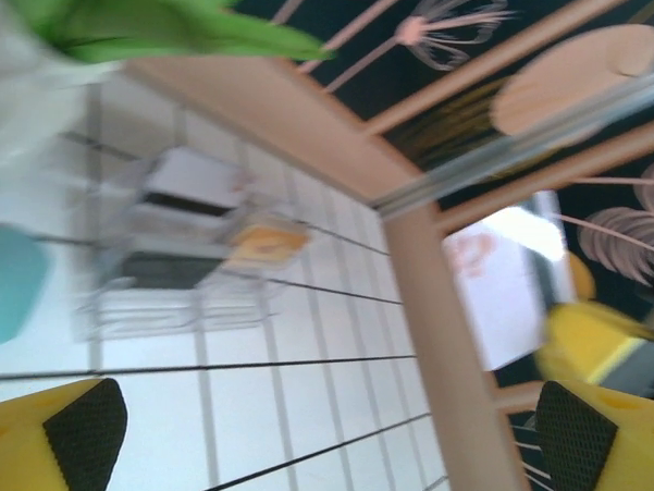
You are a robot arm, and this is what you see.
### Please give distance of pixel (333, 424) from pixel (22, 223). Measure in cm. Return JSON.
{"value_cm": 38.9}

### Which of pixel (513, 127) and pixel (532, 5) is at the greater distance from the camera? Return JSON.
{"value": "pixel (513, 127)"}

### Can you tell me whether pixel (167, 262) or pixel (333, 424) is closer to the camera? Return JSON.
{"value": "pixel (167, 262)"}

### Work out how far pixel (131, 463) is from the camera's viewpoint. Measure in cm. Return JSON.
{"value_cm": 30.8}

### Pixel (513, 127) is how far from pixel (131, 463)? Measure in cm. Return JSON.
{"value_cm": 76.9}

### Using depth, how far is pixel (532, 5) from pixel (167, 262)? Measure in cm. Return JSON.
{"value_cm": 52.4}

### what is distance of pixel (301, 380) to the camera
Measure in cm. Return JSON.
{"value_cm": 50.1}

